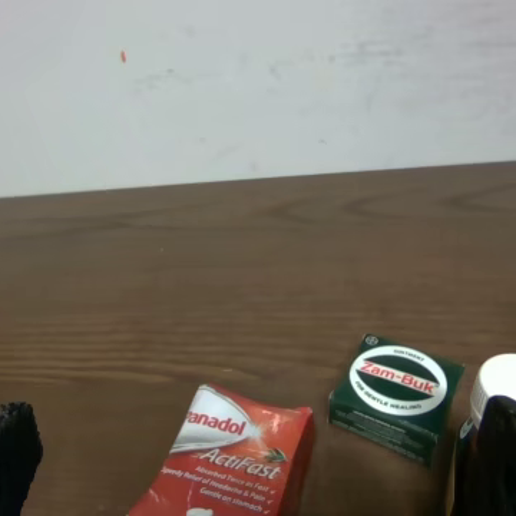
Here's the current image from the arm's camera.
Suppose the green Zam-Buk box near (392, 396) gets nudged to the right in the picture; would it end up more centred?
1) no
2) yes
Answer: 1
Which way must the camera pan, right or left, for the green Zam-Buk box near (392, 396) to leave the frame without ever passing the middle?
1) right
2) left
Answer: 2
